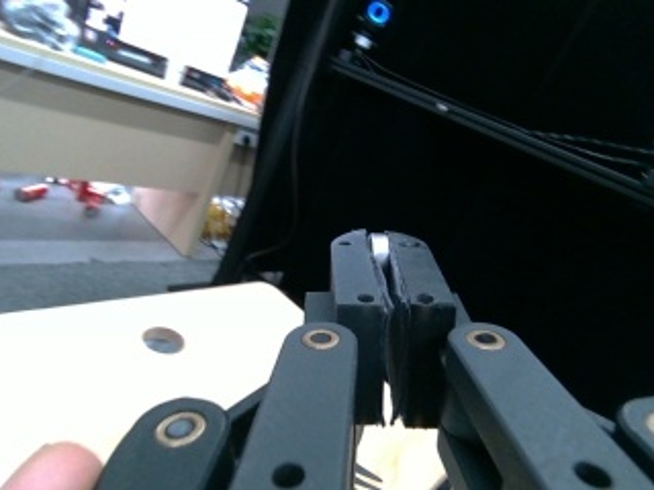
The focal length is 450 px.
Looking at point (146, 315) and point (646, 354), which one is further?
point (646, 354)

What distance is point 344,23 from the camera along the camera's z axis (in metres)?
1.424

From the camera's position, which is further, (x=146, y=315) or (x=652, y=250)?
(x=652, y=250)

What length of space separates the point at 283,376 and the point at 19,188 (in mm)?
2416

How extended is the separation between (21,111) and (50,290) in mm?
591

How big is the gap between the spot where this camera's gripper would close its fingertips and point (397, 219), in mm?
1318

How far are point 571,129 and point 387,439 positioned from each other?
0.977 metres

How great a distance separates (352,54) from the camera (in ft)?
4.732

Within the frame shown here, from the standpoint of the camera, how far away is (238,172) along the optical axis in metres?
2.075

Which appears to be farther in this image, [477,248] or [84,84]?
[84,84]

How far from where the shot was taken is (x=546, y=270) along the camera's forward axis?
115.1 cm

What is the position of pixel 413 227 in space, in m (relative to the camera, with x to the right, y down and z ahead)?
(0.271, -0.054, 1.376)

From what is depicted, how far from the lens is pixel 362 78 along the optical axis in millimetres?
1403

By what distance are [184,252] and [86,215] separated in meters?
0.486

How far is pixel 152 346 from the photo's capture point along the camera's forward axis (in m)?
0.502

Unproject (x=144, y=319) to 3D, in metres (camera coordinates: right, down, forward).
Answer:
(-0.221, 0.090, 0.540)

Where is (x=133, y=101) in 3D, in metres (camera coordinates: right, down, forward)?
(-0.684, -0.511, 1.582)

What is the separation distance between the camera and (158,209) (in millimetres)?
2266

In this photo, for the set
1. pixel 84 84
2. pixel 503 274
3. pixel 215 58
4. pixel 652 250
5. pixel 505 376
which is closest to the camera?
pixel 505 376

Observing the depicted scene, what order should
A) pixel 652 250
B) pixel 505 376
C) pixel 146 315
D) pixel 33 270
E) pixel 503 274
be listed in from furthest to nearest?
pixel 33 270
pixel 503 274
pixel 652 250
pixel 146 315
pixel 505 376

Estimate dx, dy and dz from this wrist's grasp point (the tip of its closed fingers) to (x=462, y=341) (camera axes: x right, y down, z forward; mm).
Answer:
(10, 8, -42)

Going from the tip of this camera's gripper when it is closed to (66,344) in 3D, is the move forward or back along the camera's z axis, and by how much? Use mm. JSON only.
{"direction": "forward", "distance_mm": 342}

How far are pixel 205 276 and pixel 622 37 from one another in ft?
5.706

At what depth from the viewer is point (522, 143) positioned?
111.0 centimetres

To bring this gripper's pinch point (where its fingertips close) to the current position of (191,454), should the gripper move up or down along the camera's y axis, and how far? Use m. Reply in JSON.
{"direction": "down", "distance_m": 0.017}

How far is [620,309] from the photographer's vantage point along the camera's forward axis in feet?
3.468

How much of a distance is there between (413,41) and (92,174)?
1.223 meters
